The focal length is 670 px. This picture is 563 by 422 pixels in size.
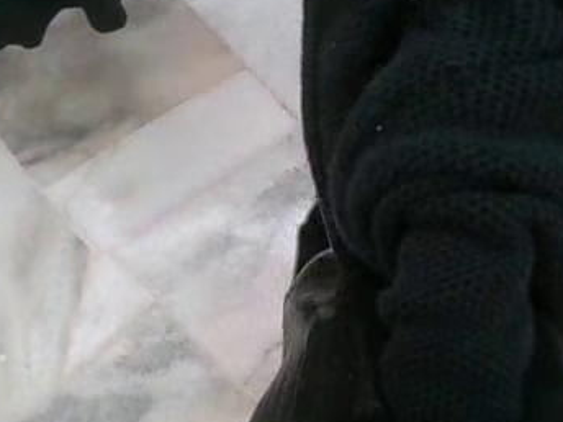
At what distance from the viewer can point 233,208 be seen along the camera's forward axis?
2.843ft

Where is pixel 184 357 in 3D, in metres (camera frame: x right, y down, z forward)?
(-0.117, 0.180, 0.831)

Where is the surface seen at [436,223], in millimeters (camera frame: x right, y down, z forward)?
(14, 1, 61)

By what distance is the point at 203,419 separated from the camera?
0.807m

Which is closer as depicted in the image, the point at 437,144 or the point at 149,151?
the point at 437,144

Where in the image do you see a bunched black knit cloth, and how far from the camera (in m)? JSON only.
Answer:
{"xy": [480, 157], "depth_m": 0.060}

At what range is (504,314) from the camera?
0.058 metres

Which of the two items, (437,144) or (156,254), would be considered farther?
(156,254)

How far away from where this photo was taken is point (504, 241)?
60 mm

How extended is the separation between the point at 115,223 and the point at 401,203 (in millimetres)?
862

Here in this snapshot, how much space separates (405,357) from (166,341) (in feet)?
2.658

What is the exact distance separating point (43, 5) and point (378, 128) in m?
0.838

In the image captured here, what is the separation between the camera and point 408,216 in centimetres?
6.4

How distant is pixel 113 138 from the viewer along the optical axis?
0.928 meters

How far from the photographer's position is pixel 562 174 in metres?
0.061

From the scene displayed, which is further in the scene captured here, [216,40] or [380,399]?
[216,40]

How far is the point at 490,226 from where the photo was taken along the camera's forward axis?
0.059 m
